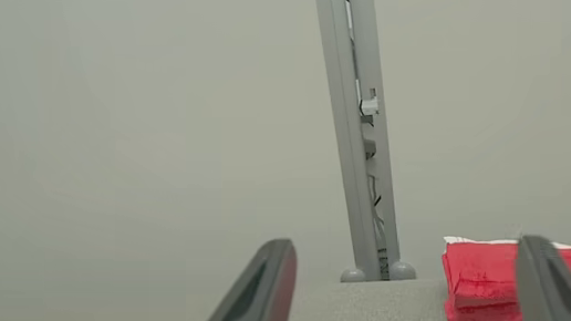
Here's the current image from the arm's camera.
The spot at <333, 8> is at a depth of 28.1 inches.
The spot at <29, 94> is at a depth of 33.4 inches.
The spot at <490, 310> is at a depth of 13.2 inches.
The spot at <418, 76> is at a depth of 28.0 inches.
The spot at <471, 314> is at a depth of 13.5 inches.
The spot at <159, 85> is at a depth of 31.3 inches.
